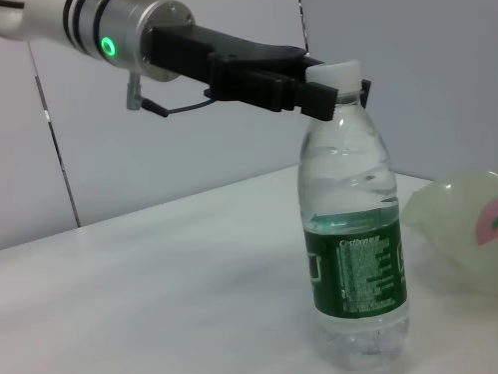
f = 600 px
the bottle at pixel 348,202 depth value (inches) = 14.3
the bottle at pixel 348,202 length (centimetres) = 19.6
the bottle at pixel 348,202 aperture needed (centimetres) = 6.0
